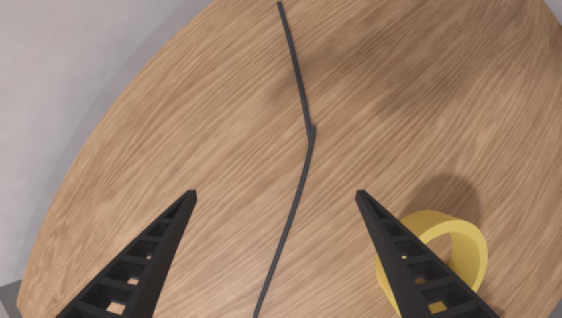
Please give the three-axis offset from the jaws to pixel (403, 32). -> 12.8 cm right; 10.2 cm up; 12.8 cm forward
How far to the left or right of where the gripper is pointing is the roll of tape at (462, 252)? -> 17.1 cm right
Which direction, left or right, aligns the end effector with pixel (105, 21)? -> left
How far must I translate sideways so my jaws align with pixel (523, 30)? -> 33.6 cm right
